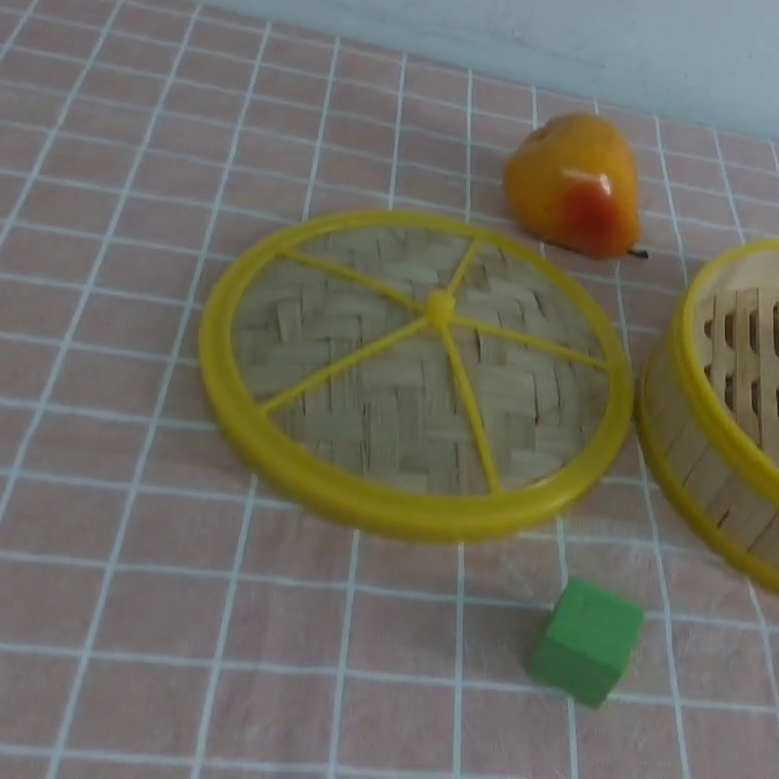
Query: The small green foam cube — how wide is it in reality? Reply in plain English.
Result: 36 millimetres or so.
